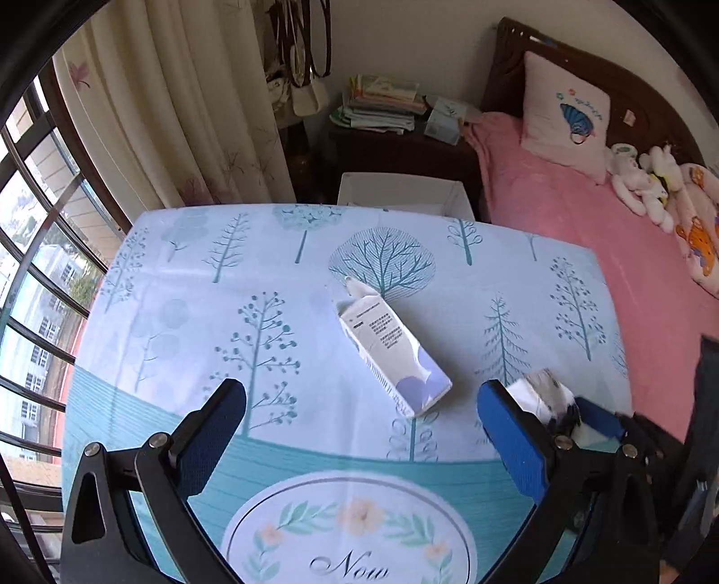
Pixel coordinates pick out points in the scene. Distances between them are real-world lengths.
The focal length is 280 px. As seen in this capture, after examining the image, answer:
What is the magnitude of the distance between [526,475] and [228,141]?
660 millimetres

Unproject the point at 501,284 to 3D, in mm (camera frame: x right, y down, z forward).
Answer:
(144, -19, 251)

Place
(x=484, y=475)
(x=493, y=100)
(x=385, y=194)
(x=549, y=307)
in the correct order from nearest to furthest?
1. (x=484, y=475)
2. (x=549, y=307)
3. (x=385, y=194)
4. (x=493, y=100)

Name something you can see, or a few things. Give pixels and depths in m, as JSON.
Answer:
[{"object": "small white carton", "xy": [391, 351], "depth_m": 0.185}, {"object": "pink bed", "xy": [584, 234], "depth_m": 0.469}, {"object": "white bin", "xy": [405, 193], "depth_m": 0.657}, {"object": "desk", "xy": [189, 315], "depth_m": 0.232}]

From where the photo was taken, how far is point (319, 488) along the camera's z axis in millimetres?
168

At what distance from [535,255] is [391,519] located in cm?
30.2

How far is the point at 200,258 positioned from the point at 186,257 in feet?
0.069

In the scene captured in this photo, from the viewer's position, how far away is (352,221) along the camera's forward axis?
0.932ft

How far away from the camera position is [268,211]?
293 mm

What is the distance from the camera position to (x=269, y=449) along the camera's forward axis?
181 millimetres

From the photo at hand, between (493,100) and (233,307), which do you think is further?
(493,100)

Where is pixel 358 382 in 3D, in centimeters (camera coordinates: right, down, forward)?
(0.0, 6.0, 20.8)

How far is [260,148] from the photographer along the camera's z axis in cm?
56.6

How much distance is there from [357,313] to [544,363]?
0.181 metres

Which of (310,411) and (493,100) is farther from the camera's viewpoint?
(493,100)

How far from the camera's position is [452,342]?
0.223 metres

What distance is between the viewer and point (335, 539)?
0.148m

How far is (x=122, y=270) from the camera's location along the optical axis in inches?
10.14
